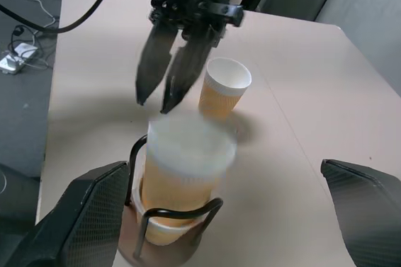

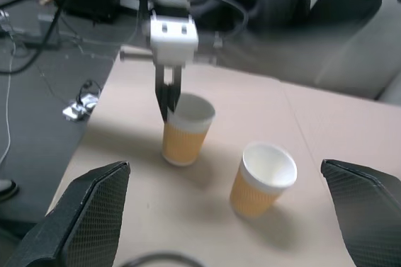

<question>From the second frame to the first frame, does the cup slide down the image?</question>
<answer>no</answer>
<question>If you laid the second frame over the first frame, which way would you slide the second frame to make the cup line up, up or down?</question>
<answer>up</answer>
